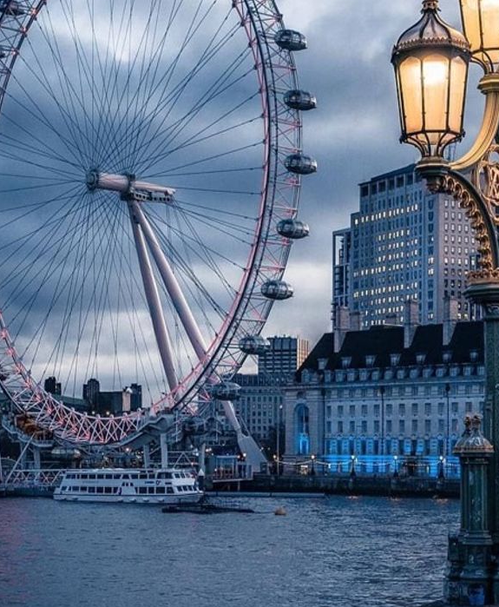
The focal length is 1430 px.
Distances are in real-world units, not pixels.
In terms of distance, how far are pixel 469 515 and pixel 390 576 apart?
4080 cm

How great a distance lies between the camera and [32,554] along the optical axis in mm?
64781

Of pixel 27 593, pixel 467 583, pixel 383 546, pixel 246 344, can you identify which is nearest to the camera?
pixel 467 583

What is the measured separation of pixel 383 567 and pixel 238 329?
25478mm

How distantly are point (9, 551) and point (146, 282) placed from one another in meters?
18.8

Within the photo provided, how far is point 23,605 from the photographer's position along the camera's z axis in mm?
45763

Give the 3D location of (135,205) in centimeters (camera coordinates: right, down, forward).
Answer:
(-605, -522, 7589)

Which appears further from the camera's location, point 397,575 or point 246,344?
point 246,344

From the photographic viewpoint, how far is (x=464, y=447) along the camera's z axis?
444 inches

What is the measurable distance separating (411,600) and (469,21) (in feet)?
109

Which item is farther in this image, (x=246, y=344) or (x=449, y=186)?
(x=246, y=344)

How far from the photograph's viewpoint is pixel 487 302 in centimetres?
1154

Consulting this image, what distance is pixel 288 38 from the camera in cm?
6981

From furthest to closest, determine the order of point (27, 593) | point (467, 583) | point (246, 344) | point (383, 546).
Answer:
point (246, 344)
point (383, 546)
point (27, 593)
point (467, 583)

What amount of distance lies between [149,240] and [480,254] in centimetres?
6744

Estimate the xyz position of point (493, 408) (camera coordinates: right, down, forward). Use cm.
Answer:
(194, 84, 1137)

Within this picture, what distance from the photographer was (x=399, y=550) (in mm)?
61799

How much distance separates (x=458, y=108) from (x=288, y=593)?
3782cm

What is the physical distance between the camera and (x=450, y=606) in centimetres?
894

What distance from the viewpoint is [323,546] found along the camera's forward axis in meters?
66.2

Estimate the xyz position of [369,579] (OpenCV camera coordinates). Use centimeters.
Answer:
(420, 966, 5036)

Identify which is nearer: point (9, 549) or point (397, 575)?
point (397, 575)

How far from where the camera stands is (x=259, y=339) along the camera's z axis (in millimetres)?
77376
